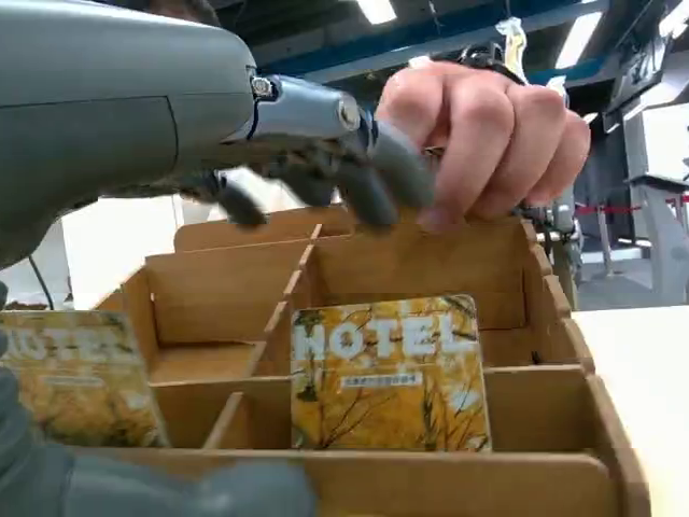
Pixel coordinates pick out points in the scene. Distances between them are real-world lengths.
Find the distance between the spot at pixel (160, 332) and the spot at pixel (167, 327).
0.5 centimeters
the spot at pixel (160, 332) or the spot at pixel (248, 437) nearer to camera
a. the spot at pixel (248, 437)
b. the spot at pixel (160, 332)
a.
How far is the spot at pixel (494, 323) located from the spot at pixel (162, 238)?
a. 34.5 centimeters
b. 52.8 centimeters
b.
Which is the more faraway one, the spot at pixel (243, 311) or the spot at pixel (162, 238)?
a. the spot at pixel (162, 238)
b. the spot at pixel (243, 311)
a.
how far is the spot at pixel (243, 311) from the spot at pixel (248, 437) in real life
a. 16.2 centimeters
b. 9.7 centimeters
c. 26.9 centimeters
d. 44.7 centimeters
b.
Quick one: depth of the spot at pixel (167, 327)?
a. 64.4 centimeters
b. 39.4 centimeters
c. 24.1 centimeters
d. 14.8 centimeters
c.
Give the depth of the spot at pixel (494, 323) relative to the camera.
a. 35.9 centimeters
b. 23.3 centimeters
b.
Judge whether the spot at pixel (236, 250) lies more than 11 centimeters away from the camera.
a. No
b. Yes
b.
